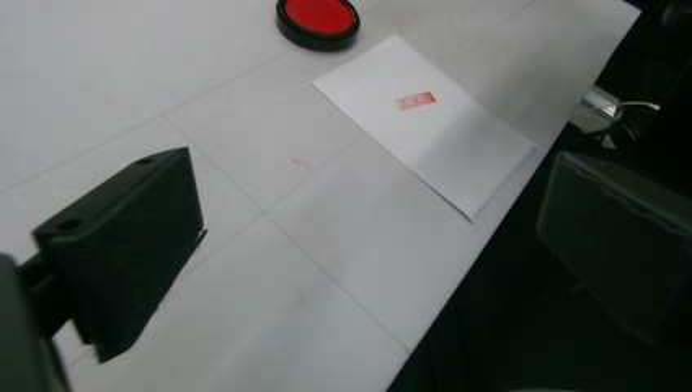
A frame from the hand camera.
Camera-to-spot at 243,26 range?
(1) 13 cm
(2) 28 cm
Answer: (2) 28 cm
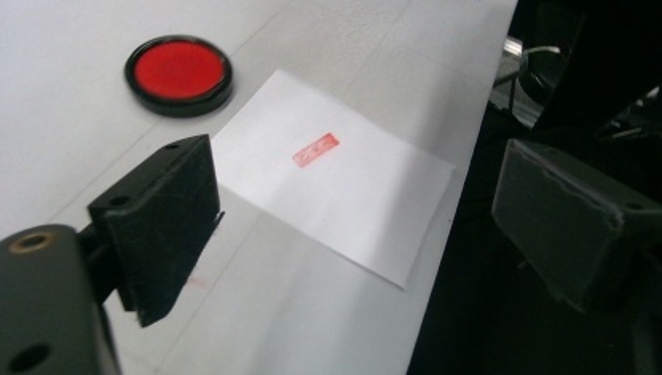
Camera-to-spot at 485,48 range?
(1) 20 cm
(2) 34 cm
(3) 12 cm
Answer: (2) 34 cm
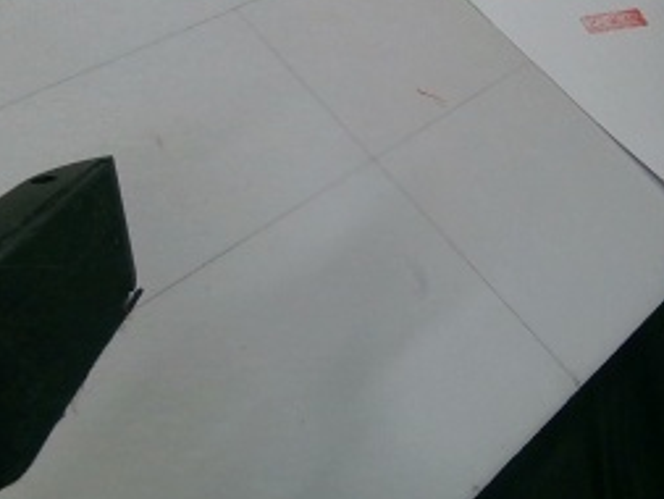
Camera-to-spot at 38,43 range?
(1) 47 cm
(2) 68 cm
(3) 32 cm
(4) 22 cm
Answer: (4) 22 cm
